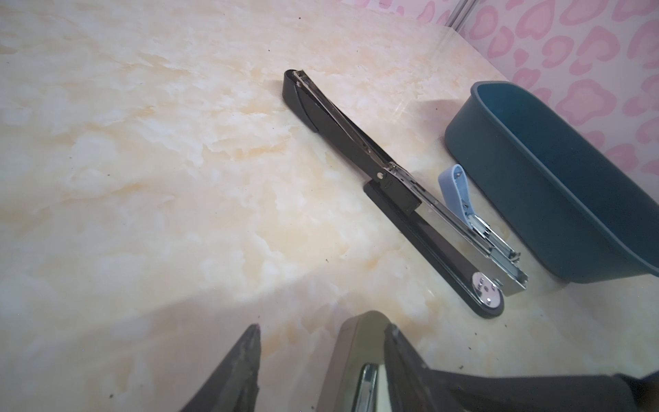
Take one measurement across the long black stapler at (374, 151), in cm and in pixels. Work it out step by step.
Physical size ≈ 26.7 cm
Edge pixels: (298, 70), (507, 294)
Apparent size = sqrt((507 - 298)^2 + (294 - 70)^2) = 306 px
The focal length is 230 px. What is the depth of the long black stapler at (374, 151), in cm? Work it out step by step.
Depth = focal length * physical size / apparent size = 230 * 26.7 / 306 = 20.1 cm
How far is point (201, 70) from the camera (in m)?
0.24
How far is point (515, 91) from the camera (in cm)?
32.5
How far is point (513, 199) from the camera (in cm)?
25.1
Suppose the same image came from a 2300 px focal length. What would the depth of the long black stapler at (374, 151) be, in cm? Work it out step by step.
Depth = focal length * physical size / apparent size = 2300 * 26.7 / 306 = 200.7 cm
